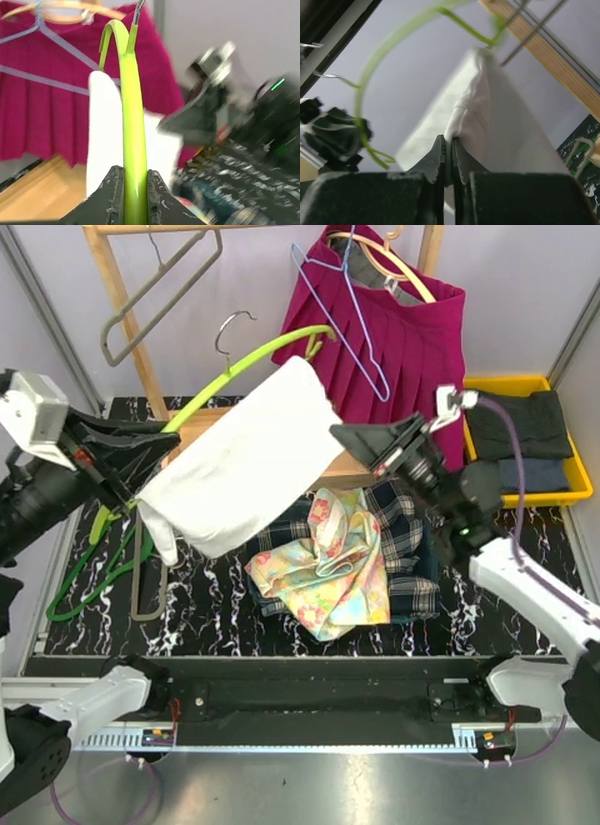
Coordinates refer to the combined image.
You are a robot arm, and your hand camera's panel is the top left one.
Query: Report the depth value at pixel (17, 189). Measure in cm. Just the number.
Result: 79.7
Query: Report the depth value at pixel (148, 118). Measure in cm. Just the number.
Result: 40.6
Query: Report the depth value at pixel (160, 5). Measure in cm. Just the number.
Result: 105.5
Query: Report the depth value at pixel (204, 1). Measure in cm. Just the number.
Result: 95.4
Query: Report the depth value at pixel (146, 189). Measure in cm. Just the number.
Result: 12.9
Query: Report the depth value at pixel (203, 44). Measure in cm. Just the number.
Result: 102.3
